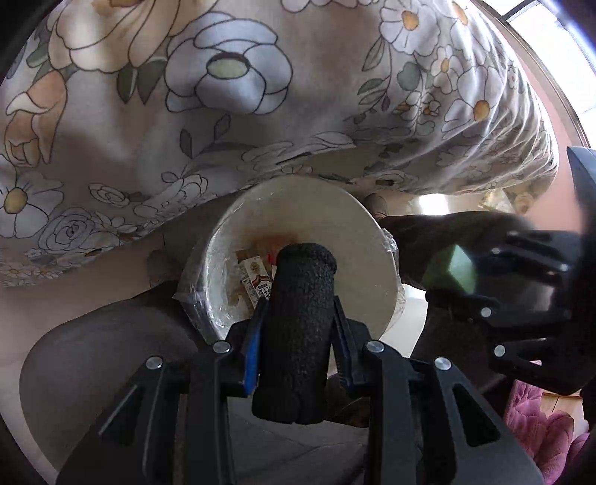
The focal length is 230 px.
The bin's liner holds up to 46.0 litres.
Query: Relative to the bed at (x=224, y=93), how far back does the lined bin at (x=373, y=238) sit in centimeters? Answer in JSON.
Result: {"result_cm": 22.8}
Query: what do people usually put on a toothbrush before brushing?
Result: Toothpaste
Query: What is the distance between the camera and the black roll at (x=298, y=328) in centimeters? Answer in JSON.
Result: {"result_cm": 8.8}
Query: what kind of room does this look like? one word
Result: Bedroom
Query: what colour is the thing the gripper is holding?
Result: It's black.
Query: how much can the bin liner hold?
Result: 46.0 litres
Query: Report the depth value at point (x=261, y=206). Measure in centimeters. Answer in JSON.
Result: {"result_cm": 29.9}
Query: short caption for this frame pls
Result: Gripper holding an item over a lined bin
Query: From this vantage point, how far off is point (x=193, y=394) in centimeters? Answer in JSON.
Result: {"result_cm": 5.1}
